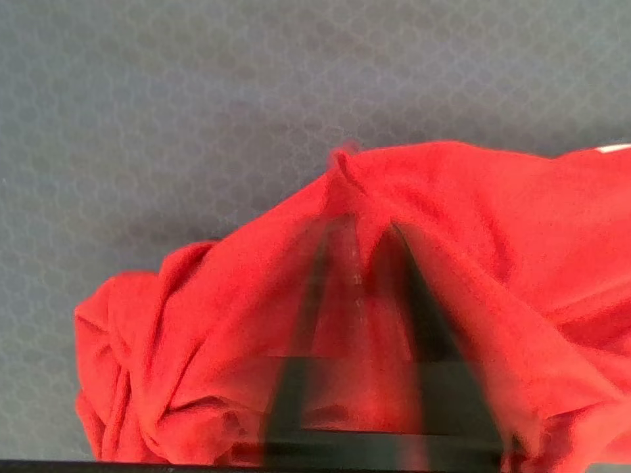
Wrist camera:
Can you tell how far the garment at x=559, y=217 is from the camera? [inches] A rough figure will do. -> 5 in.
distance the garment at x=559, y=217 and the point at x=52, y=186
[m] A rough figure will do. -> 0.17 m.
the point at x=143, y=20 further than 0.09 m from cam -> Yes.
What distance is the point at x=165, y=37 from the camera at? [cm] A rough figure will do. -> 14 cm.
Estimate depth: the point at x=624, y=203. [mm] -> 139 mm.
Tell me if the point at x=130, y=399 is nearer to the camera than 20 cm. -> Yes.
